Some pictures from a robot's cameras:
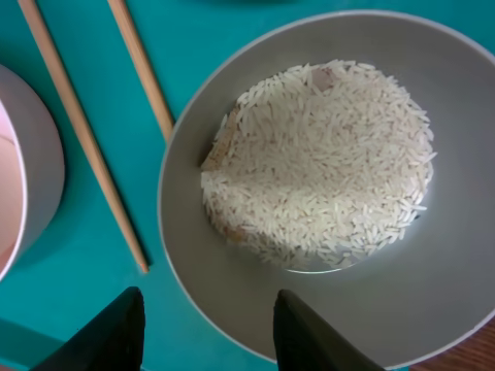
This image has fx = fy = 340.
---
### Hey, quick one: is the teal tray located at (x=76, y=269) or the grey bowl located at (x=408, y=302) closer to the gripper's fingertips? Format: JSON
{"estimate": "grey bowl"}

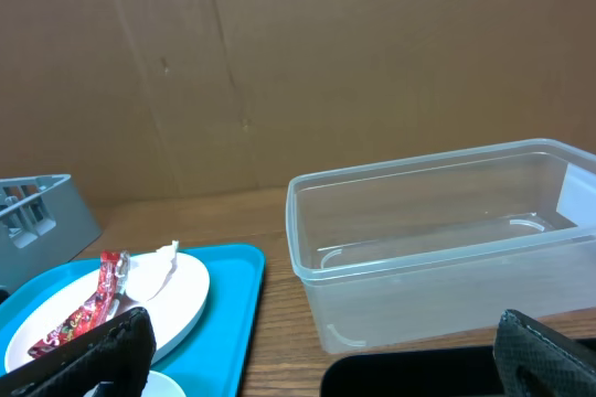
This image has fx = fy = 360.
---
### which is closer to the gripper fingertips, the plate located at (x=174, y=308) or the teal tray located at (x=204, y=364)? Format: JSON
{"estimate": "teal tray"}

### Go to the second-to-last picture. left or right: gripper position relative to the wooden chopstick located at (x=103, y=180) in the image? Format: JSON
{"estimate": "right"}

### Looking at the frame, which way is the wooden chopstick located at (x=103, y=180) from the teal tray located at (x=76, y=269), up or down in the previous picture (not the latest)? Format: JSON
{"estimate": "up"}

